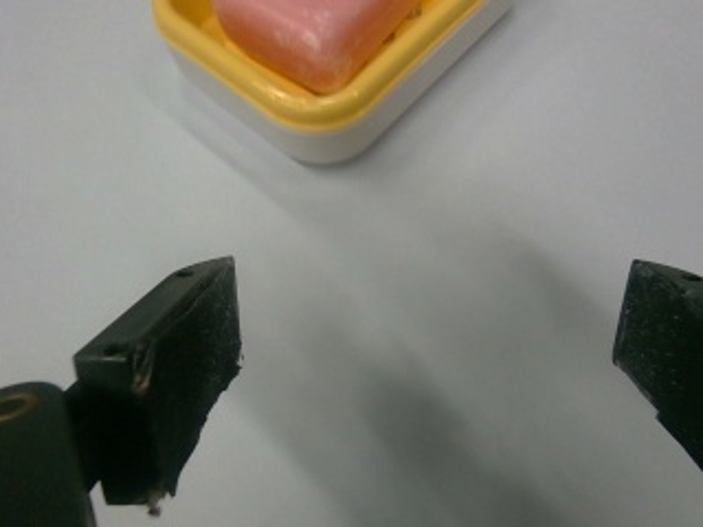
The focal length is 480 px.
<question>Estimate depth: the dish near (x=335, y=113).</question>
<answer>14.7 cm</answer>
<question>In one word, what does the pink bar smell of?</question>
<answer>Unknown</answer>
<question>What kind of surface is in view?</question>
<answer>It is a plain, smooth, pale grey or white surface.</answer>
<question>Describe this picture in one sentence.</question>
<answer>Two dark gripper fingers reach over a pale surface, with a yellow and white dish holding a pink bar of soap at the top edge.</answer>
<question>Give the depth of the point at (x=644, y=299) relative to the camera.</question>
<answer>8.5 cm</answer>
